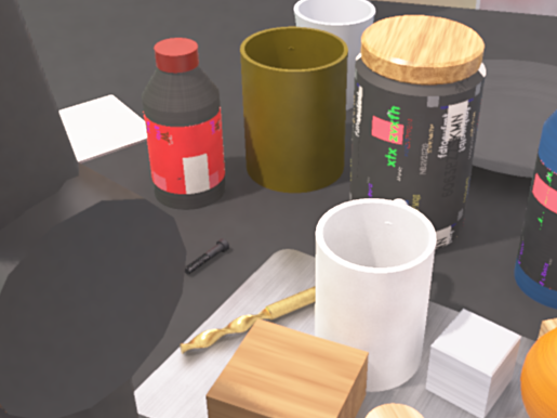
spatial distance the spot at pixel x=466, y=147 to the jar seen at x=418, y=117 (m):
0.05
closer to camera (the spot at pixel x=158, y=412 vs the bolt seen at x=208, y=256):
spot at pixel x=158, y=412
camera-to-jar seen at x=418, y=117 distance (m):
0.48
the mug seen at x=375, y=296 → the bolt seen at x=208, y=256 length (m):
0.17
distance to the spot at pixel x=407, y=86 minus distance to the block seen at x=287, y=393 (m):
0.07
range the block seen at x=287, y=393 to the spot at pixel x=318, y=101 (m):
0.24
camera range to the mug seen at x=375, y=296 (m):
0.41
